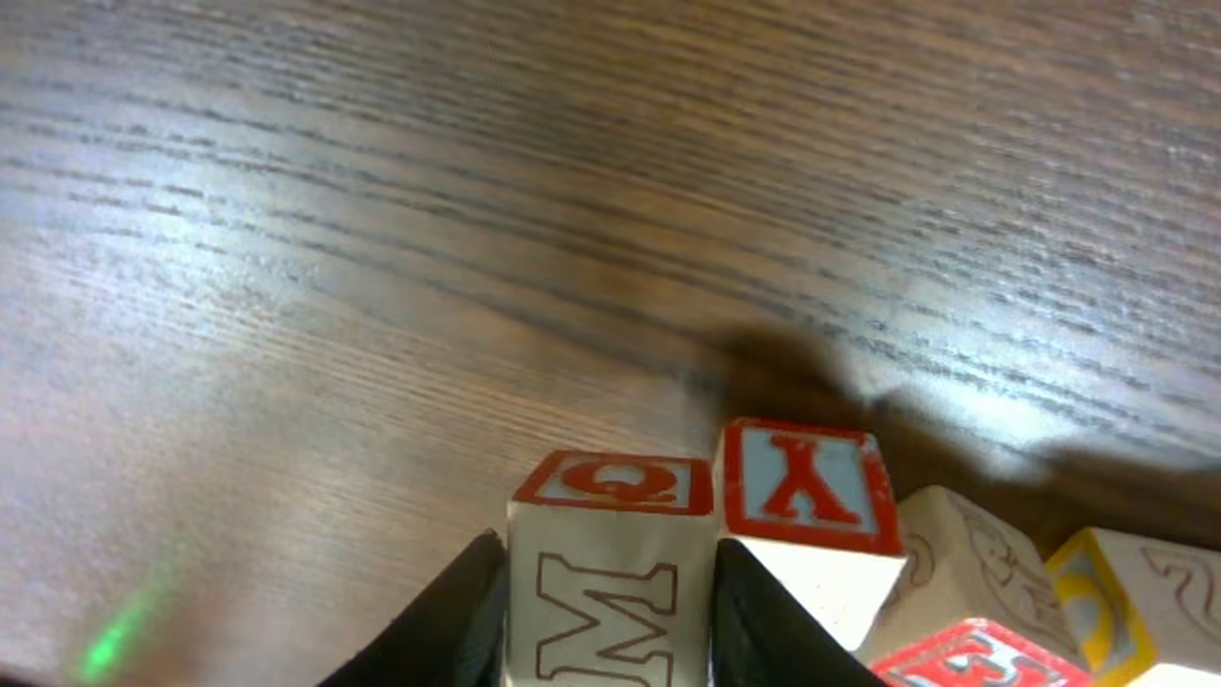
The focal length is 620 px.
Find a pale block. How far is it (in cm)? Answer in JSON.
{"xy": [804, 483], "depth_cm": 11.2}
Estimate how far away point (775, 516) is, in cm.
10.6
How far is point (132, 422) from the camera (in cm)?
16.4
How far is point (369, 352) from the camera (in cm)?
13.4
